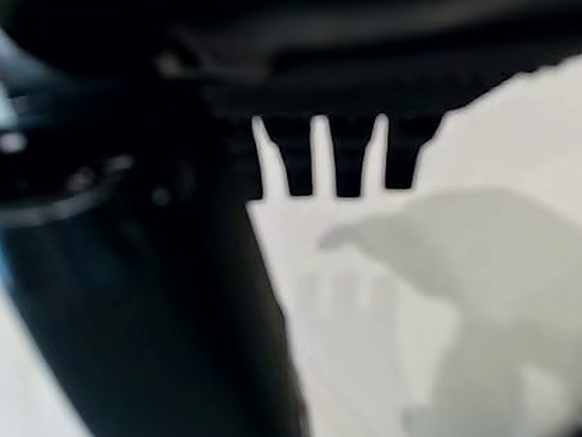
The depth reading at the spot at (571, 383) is 18.4 cm.
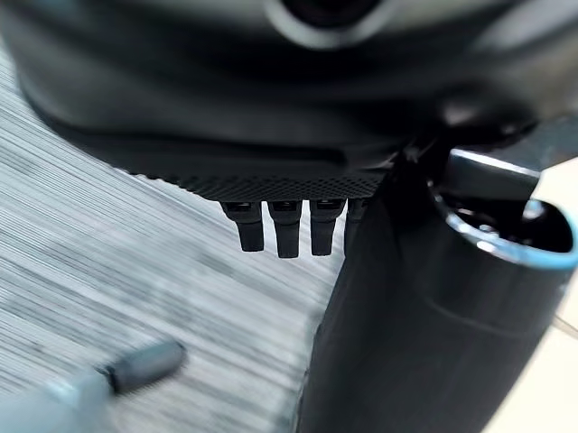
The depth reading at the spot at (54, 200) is 52.9 cm.
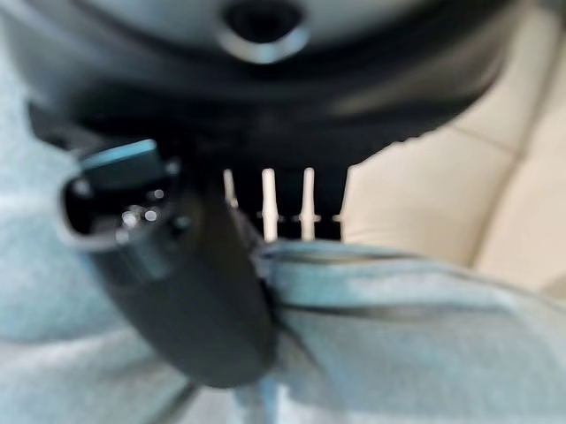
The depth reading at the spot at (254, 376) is 9.8 cm.
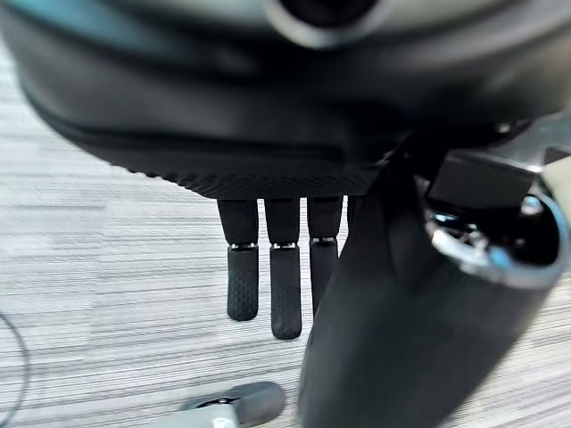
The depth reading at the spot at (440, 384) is 6.7 cm.
